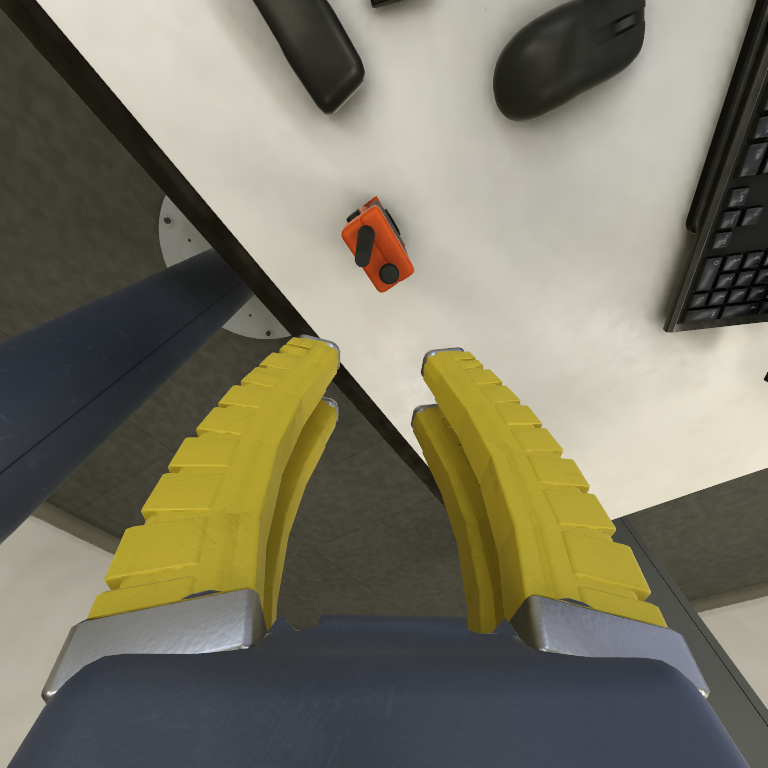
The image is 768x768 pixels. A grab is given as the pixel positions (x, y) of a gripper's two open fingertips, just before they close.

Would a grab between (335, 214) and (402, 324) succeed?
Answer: Yes

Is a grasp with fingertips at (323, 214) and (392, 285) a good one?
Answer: Yes

